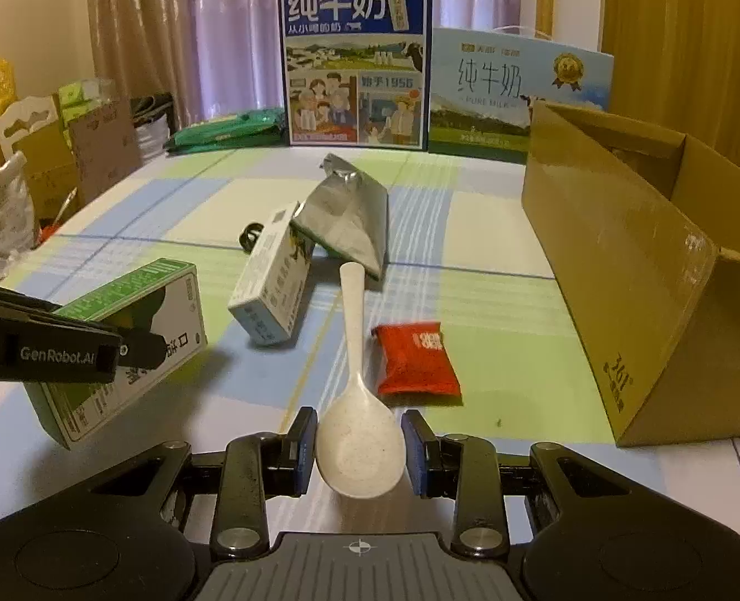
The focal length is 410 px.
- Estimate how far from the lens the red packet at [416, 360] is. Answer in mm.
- 238 millimetres
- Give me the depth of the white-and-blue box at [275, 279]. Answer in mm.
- 269 millimetres
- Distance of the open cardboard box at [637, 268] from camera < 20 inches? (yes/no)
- yes
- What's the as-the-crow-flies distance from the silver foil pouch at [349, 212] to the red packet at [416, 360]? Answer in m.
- 0.152 metres
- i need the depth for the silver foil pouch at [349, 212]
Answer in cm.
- 33.7 centimetres
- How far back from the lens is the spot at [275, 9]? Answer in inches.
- 48.6 inches
